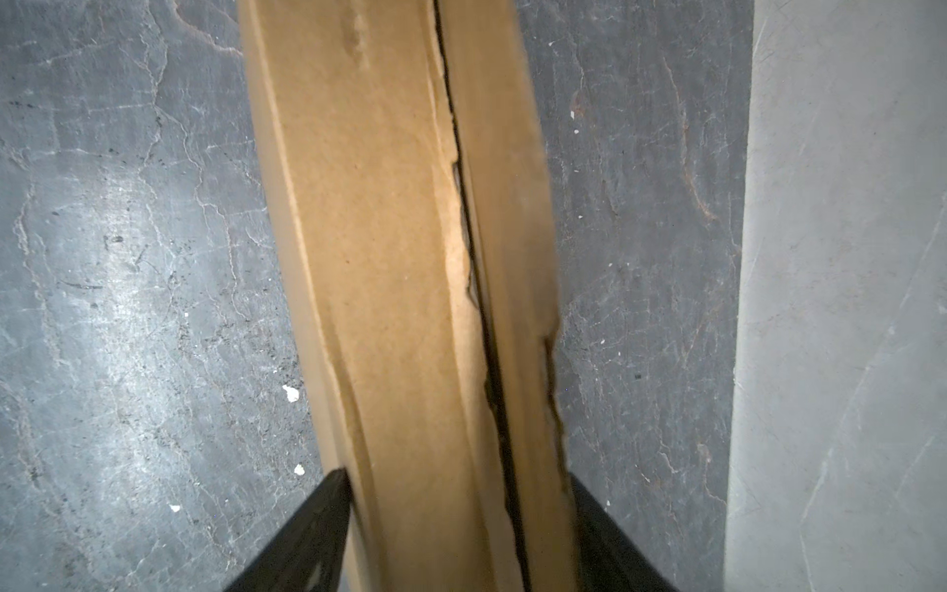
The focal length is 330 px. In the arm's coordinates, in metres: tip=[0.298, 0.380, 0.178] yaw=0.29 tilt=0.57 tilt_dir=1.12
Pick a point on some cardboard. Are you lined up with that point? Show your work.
Cardboard: at (353, 120)
Where the gripper would land: (359, 356)
Gap right in the picture: about -0.025 m
Gap up in the picture: about 0.088 m
Picture right, in the arm's axes = (cos(yaw), sin(yaw)) = (cos(0.29), sin(0.29)) = (0.958, 0.286)
Picture up, in the arm's axes = (-sin(yaw), cos(yaw)) = (-0.286, 0.958)
Move = gap right * picture right + gap up * picture up = -0.025 * (0.958, 0.286) + 0.088 * (-0.286, 0.958) = (-0.049, 0.077) m
New position = tip + move = (0.298, 0.380) + (-0.049, 0.077) = (0.249, 0.457) m
Length of the move = sqrt((-0.049)^2 + 0.077^2) = 0.091 m
Lined up (within 0.02 m)? 0.091 >= 0.02, so no
